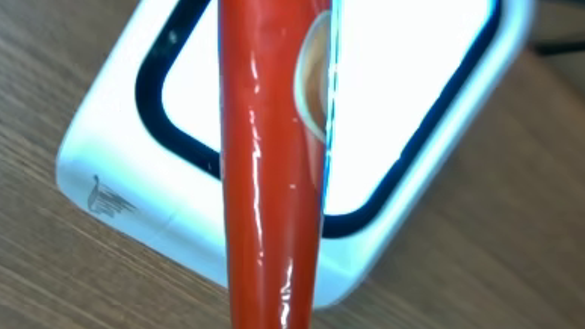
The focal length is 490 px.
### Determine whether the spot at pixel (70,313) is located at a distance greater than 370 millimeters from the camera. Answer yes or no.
no

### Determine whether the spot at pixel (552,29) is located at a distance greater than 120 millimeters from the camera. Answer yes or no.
yes

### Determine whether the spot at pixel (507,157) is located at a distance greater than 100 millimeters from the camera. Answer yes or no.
yes

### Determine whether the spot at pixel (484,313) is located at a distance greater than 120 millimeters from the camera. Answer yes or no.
yes

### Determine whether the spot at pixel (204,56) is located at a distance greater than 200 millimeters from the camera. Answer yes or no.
no

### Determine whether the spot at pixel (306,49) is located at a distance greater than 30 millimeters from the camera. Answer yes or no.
yes

